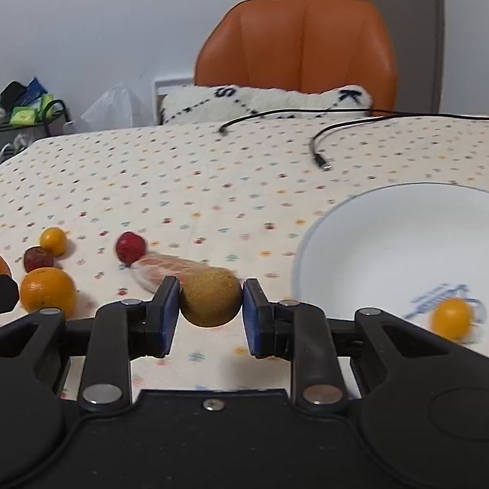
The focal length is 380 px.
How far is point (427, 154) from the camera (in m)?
0.368
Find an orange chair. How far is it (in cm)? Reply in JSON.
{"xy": [296, 50], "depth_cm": 83.0}
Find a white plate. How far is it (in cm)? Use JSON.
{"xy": [378, 247], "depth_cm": 23.9}
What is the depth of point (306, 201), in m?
0.321
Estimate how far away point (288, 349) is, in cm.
9.4
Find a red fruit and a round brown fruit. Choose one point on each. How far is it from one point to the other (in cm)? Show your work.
Red fruit: at (130, 245), depth ~ 26.9 cm
Round brown fruit: at (210, 295), depth ~ 12.5 cm
Offset in the image plane ~ 6.1 cm
Depth offset = 26.9 - 12.5 = 14.4 cm
Straight-line distance = sqrt(offset in the image plane**2 + depth offset**2) = sqrt(6.1**2 + 14.4**2) = 15.6 cm
